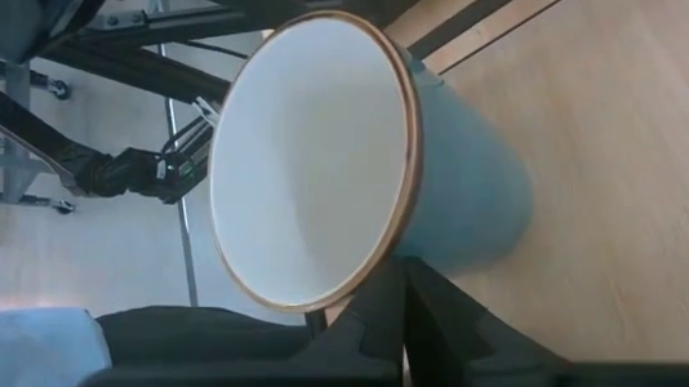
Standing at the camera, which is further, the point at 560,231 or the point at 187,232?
the point at 187,232

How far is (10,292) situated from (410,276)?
208.94 inches

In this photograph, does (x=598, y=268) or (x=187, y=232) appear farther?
(x=187, y=232)

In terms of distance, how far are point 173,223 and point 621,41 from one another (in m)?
2.743

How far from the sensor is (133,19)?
0.408 meters

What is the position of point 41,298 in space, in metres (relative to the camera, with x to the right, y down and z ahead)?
(-2.659, 0.930, 3.794)

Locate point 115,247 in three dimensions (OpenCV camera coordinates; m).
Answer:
(-1.649, 0.389, 3.104)

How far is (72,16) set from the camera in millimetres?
168

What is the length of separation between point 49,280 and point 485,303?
14.597ft

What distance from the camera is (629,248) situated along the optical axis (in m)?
0.165

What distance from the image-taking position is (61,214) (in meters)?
3.788

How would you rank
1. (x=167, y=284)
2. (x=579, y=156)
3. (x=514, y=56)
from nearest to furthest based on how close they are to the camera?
(x=579, y=156)
(x=514, y=56)
(x=167, y=284)

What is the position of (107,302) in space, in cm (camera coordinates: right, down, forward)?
(-168.2, 77.9, 304.7)

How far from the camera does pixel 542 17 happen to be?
0.667ft

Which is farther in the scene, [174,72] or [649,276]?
[174,72]

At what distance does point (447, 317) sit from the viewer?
0.231ft

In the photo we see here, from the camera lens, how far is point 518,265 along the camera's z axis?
7.70 inches

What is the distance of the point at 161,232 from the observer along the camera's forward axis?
2.720m

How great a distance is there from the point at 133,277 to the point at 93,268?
62.4 centimetres

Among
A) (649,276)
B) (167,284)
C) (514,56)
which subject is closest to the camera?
(649,276)

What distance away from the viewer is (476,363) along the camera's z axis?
57mm

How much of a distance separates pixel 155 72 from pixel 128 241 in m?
2.882

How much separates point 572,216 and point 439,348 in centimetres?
14.2
